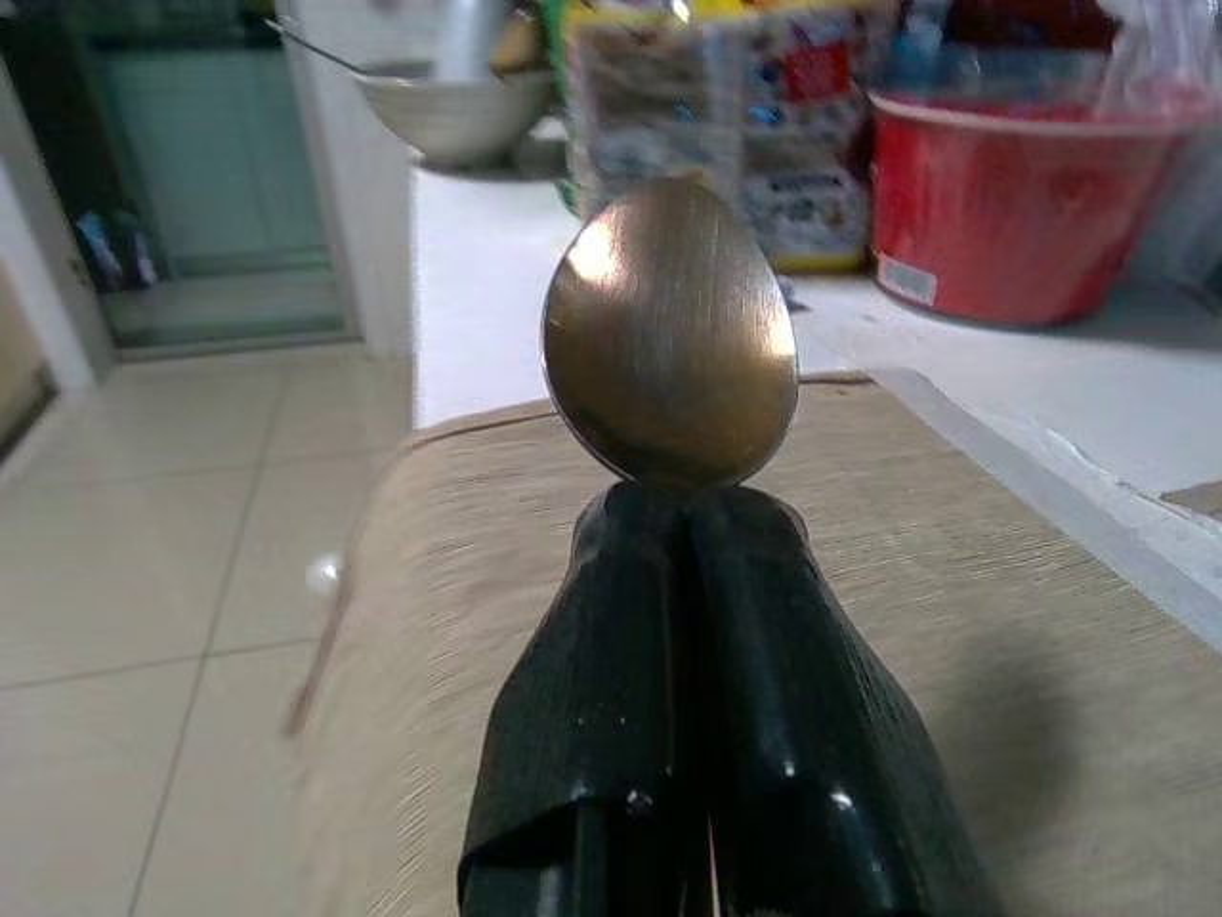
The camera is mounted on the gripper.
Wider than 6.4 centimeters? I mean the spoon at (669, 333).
nope
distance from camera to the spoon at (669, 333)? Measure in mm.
Roughly 127 millimeters.
